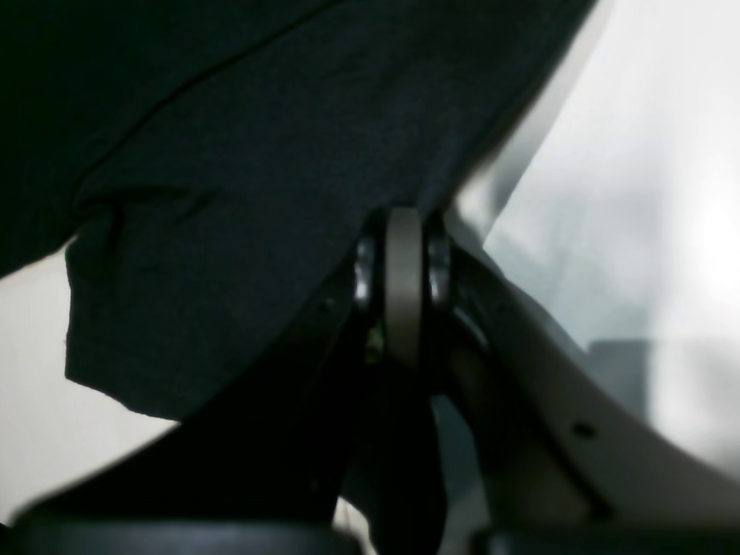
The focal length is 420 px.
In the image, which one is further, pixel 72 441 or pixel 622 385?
pixel 72 441

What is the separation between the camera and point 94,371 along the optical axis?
0.180 meters

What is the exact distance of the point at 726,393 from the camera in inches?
3.40

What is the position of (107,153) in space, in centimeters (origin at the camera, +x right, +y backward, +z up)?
(-9.8, -17.0, 4.7)

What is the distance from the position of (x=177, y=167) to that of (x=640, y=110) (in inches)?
5.61

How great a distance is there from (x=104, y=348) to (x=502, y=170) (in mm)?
164

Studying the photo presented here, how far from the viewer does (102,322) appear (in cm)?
17.6

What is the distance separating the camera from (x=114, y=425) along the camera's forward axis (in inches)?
7.48

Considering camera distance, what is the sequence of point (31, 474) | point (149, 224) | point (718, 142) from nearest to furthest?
point (718, 142) < point (149, 224) < point (31, 474)

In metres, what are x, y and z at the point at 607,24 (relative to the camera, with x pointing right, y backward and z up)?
(0.053, -0.090, 0.057)

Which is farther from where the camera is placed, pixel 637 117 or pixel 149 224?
pixel 149 224

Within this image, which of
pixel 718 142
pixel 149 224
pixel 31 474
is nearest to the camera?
pixel 718 142

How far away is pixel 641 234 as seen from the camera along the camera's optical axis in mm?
91

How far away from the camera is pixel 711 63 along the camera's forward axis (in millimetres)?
80

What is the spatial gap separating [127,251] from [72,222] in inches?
1.30

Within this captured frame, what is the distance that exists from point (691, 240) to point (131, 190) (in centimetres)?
17.6

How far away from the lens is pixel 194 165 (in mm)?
152

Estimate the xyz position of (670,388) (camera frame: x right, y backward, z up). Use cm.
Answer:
(7.0, -9.2, -2.6)

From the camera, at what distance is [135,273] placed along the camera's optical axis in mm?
167

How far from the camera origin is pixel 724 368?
0.086 metres

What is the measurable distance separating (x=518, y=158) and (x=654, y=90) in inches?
1.24

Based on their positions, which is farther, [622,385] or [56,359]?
[56,359]
